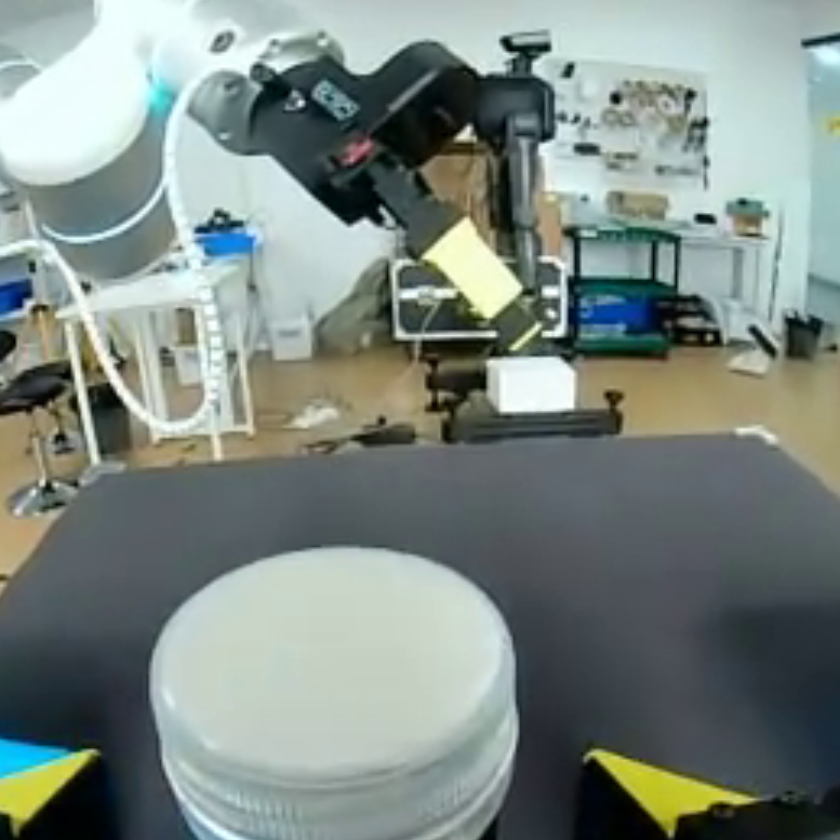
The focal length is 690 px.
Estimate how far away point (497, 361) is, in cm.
250.8
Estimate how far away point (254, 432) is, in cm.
295.3
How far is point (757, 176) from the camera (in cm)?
386.6
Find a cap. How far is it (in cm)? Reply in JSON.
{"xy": [335, 721], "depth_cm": 7.0}
